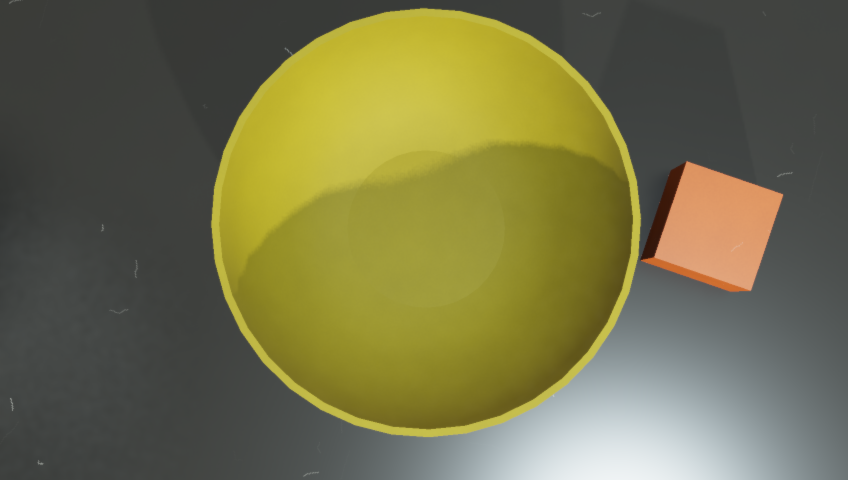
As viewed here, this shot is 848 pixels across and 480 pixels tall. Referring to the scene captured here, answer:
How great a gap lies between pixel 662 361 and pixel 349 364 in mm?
136

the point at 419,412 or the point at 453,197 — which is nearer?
the point at 419,412

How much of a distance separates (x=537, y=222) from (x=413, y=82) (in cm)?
8.0

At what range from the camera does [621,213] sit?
0.613 m

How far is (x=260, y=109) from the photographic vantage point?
23.94 inches

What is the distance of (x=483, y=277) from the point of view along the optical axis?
2.154 ft

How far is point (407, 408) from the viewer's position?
2.028ft

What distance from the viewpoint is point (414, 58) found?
634mm

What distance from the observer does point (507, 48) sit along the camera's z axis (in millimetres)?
617

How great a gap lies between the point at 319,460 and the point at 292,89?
161 millimetres

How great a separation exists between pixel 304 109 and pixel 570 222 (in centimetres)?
12.1

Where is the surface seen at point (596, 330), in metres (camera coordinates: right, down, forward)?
(0.068, 0.036, 0.604)

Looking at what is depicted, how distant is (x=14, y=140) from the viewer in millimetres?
664

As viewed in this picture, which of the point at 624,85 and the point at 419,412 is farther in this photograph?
the point at 624,85

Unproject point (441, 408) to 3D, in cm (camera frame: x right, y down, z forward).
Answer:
(0.7, 6.8, 61.8)

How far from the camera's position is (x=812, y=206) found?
0.662 m
